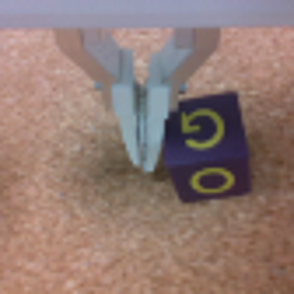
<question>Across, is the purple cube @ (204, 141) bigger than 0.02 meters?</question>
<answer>Yes.</answer>
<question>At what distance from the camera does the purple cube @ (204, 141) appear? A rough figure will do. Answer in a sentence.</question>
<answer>I'd estimate 0.15 meters.</answer>
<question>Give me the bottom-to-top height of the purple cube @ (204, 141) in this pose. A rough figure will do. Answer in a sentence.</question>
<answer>It's 0.04 meters tall.</answer>
